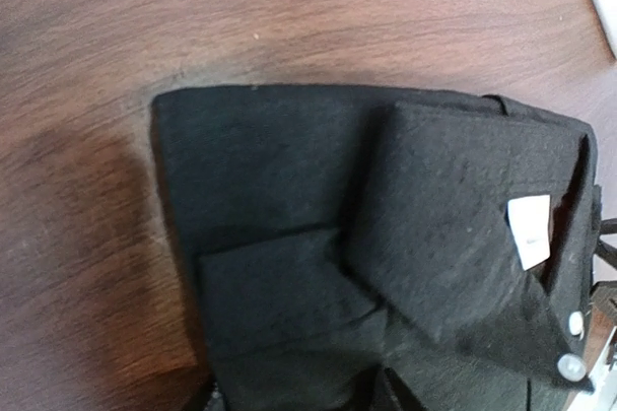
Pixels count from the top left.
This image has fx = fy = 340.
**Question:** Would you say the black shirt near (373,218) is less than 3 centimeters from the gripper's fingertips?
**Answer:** no

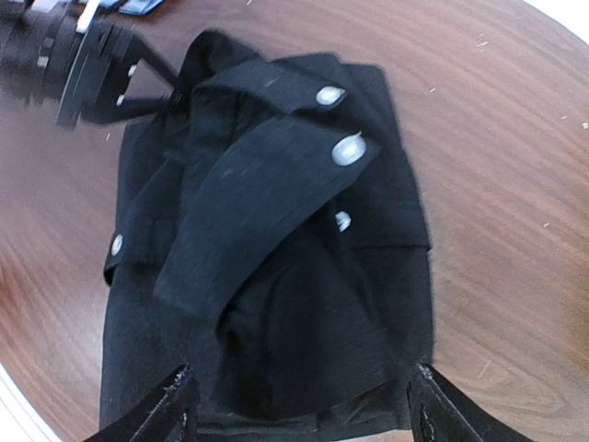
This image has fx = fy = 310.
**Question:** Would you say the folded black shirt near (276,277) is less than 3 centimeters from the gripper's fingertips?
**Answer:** no

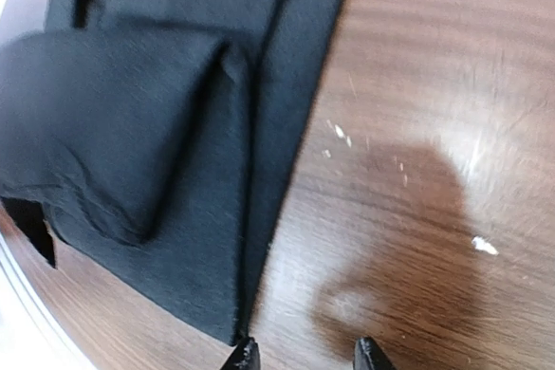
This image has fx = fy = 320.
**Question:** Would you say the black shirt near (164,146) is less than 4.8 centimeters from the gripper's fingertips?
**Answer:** no

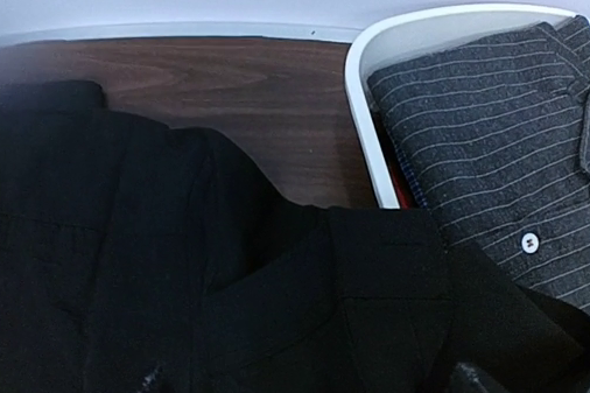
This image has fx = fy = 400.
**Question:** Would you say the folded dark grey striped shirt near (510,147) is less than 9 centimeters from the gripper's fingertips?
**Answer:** no

